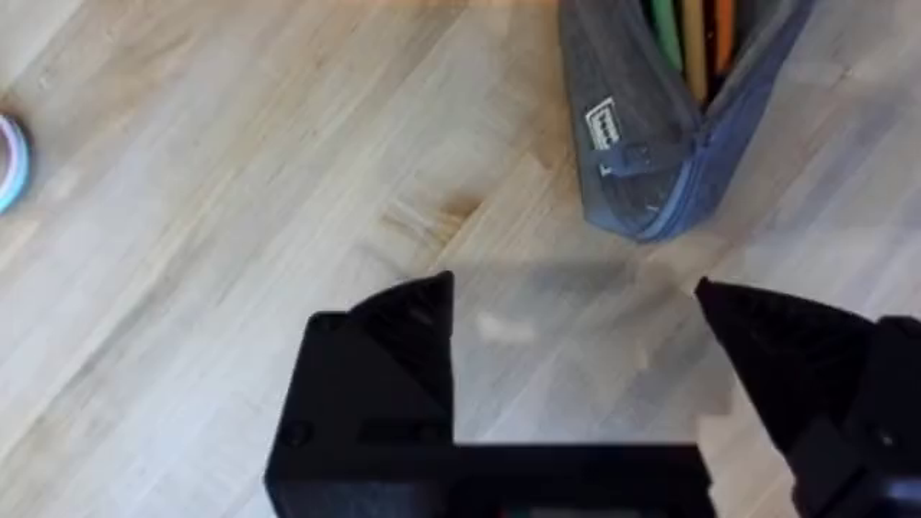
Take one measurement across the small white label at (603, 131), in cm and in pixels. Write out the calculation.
Physical size ≈ 2.4 cm
Endpoints: (598, 104), (606, 148)
Apparent size = √((606 − 598)² + (148 − 104)²) = 45 px
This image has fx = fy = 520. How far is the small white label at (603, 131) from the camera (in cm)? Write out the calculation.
Distance from the camera = focal length × physical size ÷ apparent size = 520 × 2.4 ÷ 45 = 27.7 cm
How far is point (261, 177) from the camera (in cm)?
35.1
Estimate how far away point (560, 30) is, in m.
0.334
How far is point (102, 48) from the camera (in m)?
0.380
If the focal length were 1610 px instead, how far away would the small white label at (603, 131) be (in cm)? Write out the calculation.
Distance from the camera = focal length × physical size ÷ apparent size = 1610 × 2.4 ÷ 45 = 85.9 cm
